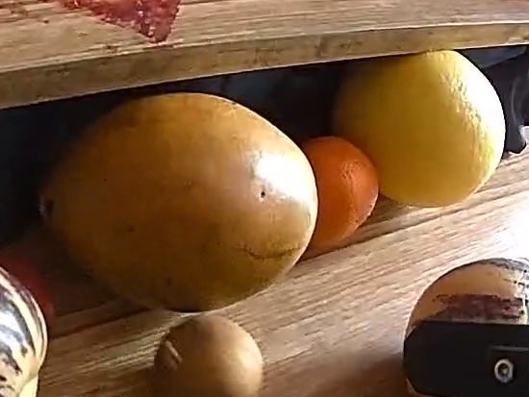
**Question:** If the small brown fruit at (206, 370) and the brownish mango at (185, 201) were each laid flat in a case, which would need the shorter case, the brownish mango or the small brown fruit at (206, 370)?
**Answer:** the small brown fruit

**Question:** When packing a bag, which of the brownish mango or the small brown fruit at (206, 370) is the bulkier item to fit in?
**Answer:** the brownish mango

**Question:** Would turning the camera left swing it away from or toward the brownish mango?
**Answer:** toward

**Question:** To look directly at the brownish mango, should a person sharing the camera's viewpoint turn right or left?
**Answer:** left

